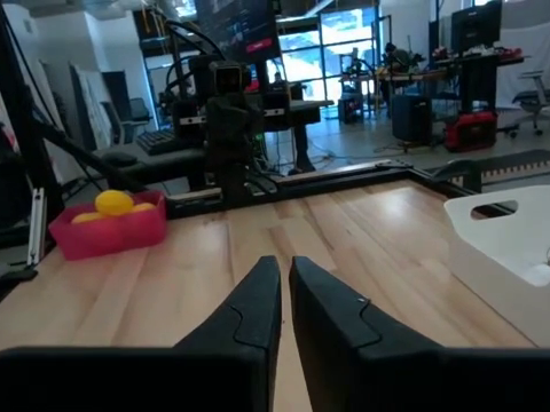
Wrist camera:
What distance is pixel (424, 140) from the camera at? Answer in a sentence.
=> It's roughly 14.8 ft from the lens.
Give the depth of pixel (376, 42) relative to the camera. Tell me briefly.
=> 17.5 ft, roughly.
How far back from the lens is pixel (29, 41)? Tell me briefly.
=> Depth: 14.8 ft.
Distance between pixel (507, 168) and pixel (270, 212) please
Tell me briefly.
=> Approximately 10.8 ft.
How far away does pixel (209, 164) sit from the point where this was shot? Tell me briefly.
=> 2.4 ft, roughly.
